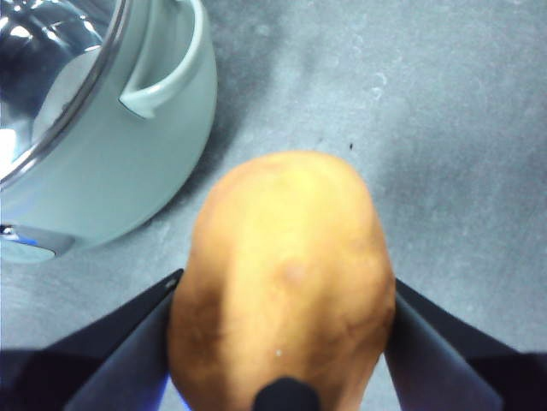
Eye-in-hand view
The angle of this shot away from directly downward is 18 deg.
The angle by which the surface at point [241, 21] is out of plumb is 90 deg.
